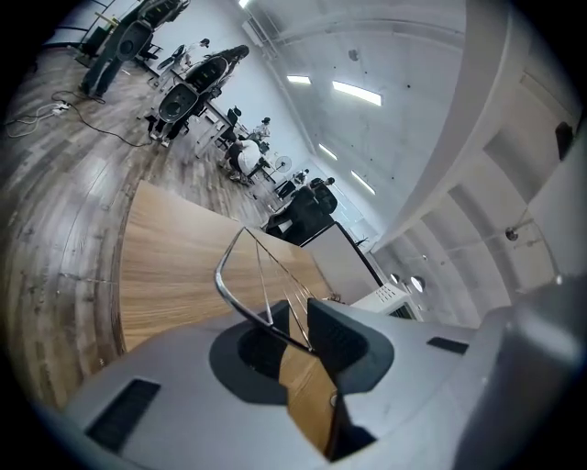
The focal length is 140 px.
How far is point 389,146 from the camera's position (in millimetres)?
2780

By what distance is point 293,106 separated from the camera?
12.144 ft

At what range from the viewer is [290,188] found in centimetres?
442.1

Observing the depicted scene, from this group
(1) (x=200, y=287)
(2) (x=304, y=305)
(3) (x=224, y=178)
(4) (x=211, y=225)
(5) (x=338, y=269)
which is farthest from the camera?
(3) (x=224, y=178)

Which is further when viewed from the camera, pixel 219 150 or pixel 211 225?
pixel 219 150

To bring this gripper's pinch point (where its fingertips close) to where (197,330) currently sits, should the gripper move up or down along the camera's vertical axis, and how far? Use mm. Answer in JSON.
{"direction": "down", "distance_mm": 55}

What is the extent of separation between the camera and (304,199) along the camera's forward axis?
4.685 feet

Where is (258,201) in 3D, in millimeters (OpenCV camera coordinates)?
(-856, -709, 2973)

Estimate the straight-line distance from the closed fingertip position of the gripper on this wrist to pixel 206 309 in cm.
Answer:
13.2

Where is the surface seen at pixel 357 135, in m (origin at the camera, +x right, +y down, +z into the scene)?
(1.803, -2.930, 3.444)

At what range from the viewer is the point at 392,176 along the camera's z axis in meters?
3.530

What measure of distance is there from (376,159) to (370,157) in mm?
256

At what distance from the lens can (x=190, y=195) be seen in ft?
4.042

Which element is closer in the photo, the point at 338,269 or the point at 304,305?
the point at 304,305

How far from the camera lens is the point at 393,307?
0.337 m

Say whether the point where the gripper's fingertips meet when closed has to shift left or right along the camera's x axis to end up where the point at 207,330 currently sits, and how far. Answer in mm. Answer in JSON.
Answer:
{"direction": "left", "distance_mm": 112}

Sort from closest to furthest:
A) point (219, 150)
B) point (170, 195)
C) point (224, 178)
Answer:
1. point (170, 195)
2. point (224, 178)
3. point (219, 150)

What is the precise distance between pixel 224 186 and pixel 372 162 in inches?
171.09

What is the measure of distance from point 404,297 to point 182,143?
9.436 feet

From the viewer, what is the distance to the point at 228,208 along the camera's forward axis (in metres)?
1.773

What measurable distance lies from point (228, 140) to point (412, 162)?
14.535 feet

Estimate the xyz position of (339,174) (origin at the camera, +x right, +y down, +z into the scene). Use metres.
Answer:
(1.665, -2.269, 5.012)

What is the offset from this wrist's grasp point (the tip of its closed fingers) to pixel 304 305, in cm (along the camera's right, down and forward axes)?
(1.2, 15.0, 25.5)

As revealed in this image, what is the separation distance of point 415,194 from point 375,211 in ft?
11.374

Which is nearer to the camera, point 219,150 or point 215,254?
point 215,254

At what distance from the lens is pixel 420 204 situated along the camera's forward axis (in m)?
1.436

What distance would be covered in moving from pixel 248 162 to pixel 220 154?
98.2 centimetres
